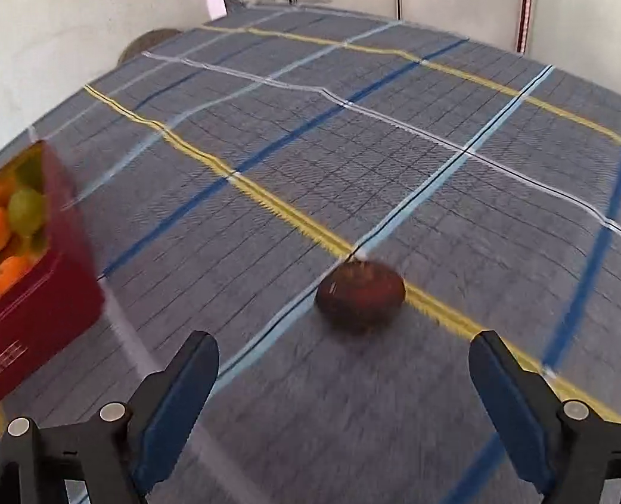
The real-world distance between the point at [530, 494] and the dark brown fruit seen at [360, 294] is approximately 10.4 centimeters.
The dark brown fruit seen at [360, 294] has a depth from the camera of 13.6 centimeters.
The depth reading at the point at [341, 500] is 10.9 centimeters.
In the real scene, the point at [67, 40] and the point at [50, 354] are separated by 162.7 centimeters, point to point.
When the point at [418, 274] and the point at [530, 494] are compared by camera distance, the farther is the point at [418, 274].
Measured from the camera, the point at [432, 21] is 76.8 centimeters away.
